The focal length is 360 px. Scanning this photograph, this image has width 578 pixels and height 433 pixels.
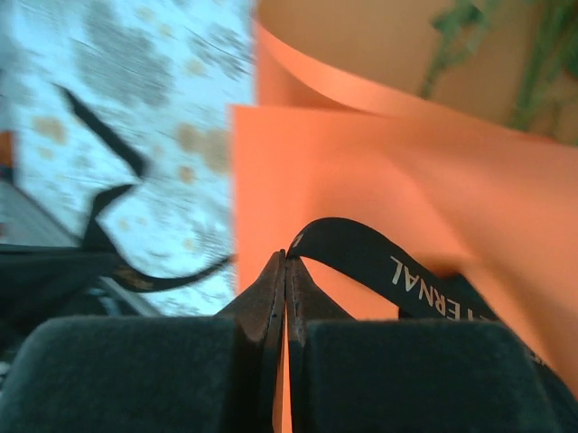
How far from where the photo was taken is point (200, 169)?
0.356m

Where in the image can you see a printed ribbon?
[379, 257]

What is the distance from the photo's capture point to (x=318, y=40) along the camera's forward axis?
24.4 cm

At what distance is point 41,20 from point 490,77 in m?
0.483

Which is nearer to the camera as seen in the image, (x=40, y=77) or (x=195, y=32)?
(x=195, y=32)

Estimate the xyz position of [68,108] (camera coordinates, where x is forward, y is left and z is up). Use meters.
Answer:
(0.442, 0.279, 0.134)

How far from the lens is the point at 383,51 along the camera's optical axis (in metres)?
0.233

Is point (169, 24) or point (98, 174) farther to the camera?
point (98, 174)

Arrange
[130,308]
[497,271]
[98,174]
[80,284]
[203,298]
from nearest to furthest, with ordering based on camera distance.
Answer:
1. [497,271]
2. [80,284]
3. [203,298]
4. [98,174]
5. [130,308]

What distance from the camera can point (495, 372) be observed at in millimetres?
31

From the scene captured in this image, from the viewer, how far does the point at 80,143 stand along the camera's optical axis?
451 mm

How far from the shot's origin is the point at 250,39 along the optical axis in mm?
284

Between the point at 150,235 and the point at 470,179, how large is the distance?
0.368 metres

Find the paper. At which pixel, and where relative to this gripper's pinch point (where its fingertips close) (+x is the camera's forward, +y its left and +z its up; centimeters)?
[361,172], offset (5.7, -4.3, 4.4)

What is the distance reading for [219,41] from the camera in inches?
11.79

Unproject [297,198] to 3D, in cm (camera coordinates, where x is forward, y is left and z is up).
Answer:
(22.5, -0.4, 1.1)

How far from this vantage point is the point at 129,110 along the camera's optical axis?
383 mm

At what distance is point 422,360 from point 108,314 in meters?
0.564

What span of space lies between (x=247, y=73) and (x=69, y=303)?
229mm
